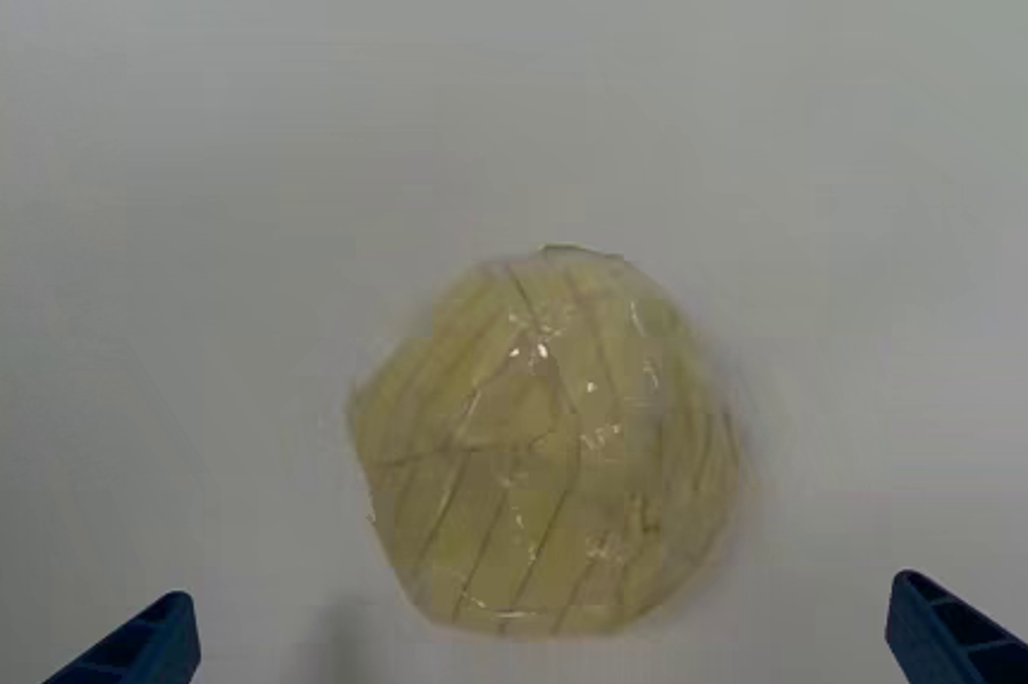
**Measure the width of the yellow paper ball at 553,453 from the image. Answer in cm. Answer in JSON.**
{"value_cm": 6.0}

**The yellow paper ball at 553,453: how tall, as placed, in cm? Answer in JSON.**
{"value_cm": 6.3}

